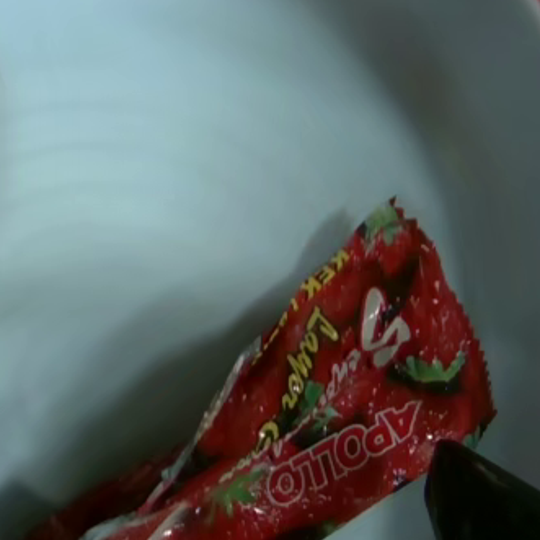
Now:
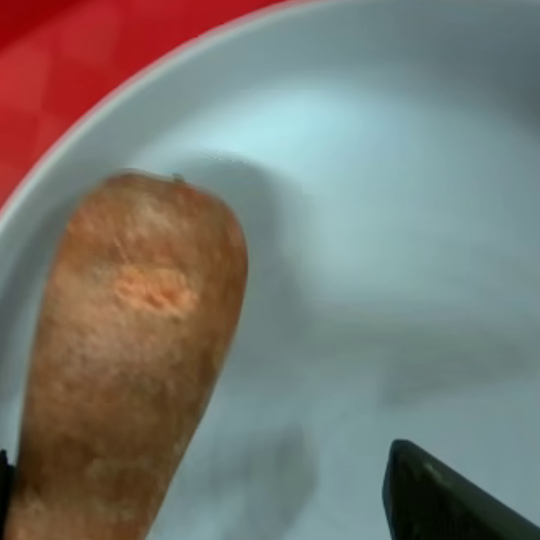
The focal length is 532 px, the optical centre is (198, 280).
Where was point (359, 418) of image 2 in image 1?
[80, 328]
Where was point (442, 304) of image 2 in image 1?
[168, 190]
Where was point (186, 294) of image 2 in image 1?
out of view
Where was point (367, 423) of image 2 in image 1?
[90, 333]
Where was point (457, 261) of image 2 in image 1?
[181, 138]
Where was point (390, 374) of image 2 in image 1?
[113, 275]
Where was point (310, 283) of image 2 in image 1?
[3, 164]
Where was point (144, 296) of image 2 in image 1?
out of view
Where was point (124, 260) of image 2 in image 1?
out of view
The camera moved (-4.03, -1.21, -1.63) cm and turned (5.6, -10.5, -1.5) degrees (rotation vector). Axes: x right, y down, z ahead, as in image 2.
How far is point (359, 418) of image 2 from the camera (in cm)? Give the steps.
Match in image 1: (80, 328)
Lens distortion: small
Without the rotation = (80, 328) rotated by (-5.6, 10.5, 1.5) degrees = (177, 378)
Disparity in x = 177 - 359 = -182 px
Pixels from centre = 177 - 198 = -21 px
Depth = (focal length × move right - pixels from centre × move ahead) / disparity = (532 × (-4.03) - (-21) × (-1.63)) / (-182) = (-2143.96 - 34.23) / (-182) = -2178.19 / (-182) = 12.0 cm
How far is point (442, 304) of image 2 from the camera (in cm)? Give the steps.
Match in image 1: (168, 190)
Lens distortion: small
Without the rotation = (168, 190) rotated by (-5.6, 10.5, 1.5) degrees = (267, 243)
Disparity in x = 267 - 442 = -175 px
Pixels from centre = 267 - 198 = 69 px
Depth = (focal length × move right - pixels from centre × move ahead) / disparity = (532 × (-4.03) - 69 × (-1.63)) / (-175) = (-2143.96 - (-112.47)) / (-175) = -2031.49 / (-175) = 11.6 cm
